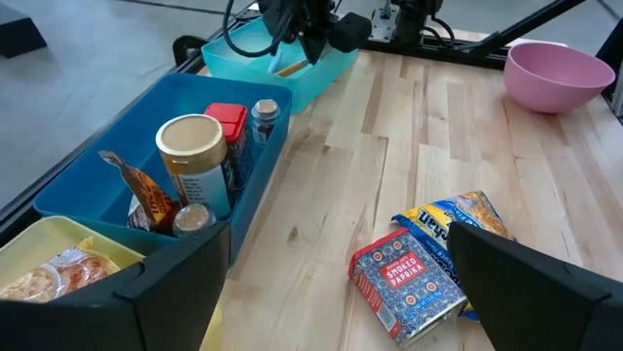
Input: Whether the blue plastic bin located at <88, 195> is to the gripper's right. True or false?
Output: false
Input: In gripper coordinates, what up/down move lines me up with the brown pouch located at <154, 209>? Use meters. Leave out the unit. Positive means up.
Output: -0.067
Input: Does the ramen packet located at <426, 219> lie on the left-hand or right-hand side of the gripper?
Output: right
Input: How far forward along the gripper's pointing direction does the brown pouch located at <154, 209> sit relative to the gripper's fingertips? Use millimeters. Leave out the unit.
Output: 159
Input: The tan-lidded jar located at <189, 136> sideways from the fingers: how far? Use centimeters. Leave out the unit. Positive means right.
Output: -12.5
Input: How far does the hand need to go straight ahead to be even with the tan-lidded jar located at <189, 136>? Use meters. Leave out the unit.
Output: 0.186
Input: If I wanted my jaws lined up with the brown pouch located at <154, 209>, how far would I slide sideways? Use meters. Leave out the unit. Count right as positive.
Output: -0.155
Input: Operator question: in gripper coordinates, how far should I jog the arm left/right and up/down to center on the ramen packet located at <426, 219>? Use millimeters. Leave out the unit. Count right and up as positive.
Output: [106, -96]
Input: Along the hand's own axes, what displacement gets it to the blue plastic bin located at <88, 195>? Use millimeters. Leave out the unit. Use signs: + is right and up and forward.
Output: [-255, -76, 212]
